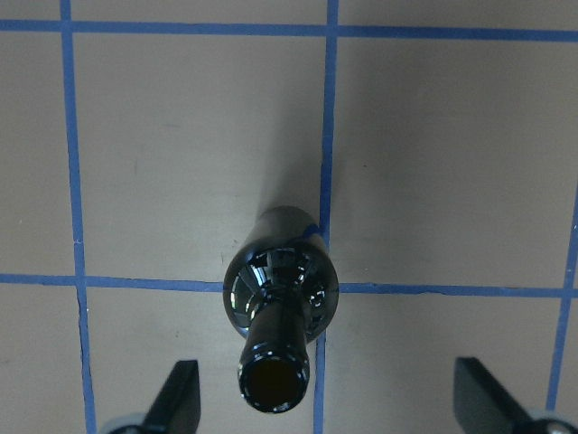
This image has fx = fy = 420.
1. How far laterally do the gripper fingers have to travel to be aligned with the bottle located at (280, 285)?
0.7 in left
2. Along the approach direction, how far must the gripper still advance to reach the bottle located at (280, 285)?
2.9 in
